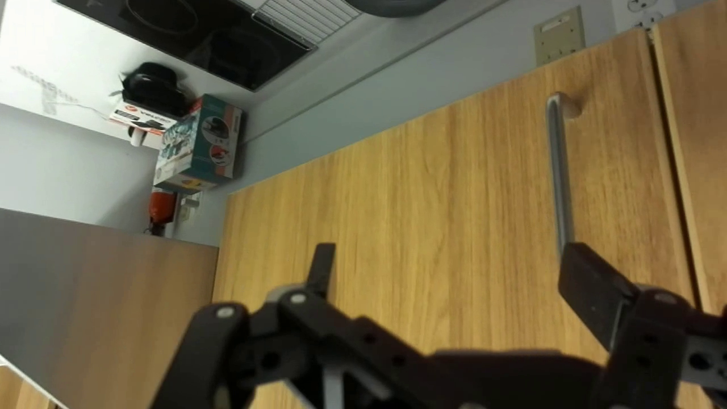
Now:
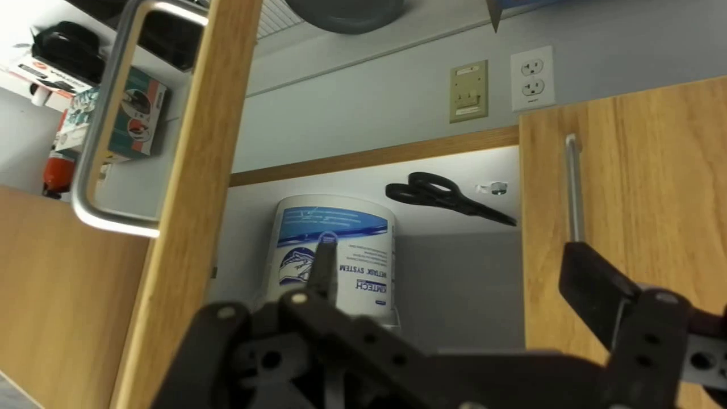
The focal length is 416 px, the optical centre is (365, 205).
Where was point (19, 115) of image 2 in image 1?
[125, 157]
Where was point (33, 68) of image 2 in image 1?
[126, 112]
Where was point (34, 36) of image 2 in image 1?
[122, 82]
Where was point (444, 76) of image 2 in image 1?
[527, 37]
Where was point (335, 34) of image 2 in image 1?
[397, 20]
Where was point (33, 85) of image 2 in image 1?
[130, 128]
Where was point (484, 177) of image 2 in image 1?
hidden
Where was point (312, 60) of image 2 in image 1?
[376, 53]
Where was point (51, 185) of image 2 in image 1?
[155, 217]
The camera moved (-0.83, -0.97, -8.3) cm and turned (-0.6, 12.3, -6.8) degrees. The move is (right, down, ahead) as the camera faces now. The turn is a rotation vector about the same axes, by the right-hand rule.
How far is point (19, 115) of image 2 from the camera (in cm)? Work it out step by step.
In image 1: (125, 157)
Lens distortion: small
With the camera's turn undone = (125, 157) rotated by (0.6, -12.3, 6.8) degrees = (-4, 105)
Shift in x = -4 − 19 = -23 px
Pixels from centre = -4 − 365 = -369 px
Depth = (focal length × move right − pixels from centre × move ahead) / shift = (416 × (-0.83) − (-369) × (-8.3)) / (-23) = (-345.28 − 3062.7) / (-23) = -3407.98 / (-23) = 148.2 cm
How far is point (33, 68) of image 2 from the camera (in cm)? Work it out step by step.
In image 1: (126, 112)
Lens distortion: small
With the camera's turn undone = (126, 112) rotated by (0.6, -12.3, 6.8) degrees = (4, 53)
Shift in x = 4 − 33 = -29 px
Pixels from centre = 4 − 365 = -361 px
Depth = (focal length × move right − pixels from centre × move ahead) / shift = (416 × (-0.83) − (-361) × (-8.3)) / (-29) = (-345.28 − 2996.3) / (-29) = -3341.58 / (-29) = 115.2 cm
